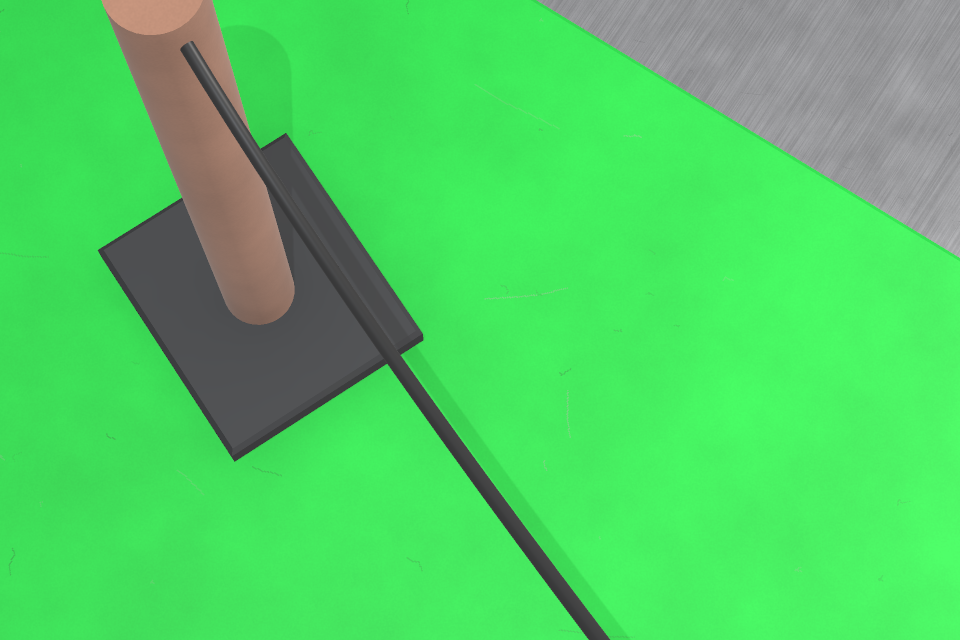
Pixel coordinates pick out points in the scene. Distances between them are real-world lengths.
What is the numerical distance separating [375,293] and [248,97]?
0.10 meters

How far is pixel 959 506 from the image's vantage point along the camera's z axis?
2.959 feet

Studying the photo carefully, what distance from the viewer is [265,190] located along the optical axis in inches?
30.83

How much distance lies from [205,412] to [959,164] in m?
1.02

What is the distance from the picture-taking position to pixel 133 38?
61.2 centimetres

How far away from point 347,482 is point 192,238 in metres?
0.12

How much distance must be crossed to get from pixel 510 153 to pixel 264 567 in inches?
7.69

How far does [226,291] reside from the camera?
86.6 centimetres

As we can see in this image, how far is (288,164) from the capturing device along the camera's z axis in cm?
92.1

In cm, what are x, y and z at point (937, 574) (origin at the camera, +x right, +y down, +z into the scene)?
(17.8, 9.9, 89.5)

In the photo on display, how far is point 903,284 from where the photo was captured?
925 mm

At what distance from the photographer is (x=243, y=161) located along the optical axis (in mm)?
730

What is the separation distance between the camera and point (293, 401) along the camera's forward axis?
2.942ft

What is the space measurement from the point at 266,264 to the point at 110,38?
0.553 ft

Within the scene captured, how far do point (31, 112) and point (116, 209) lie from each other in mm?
55

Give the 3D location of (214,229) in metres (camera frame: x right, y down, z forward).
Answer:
(-0.090, -0.031, 0.780)

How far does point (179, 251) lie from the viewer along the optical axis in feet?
2.99

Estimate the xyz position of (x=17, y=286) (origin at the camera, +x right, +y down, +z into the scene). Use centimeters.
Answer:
(-18.6, -1.3, 92.4)
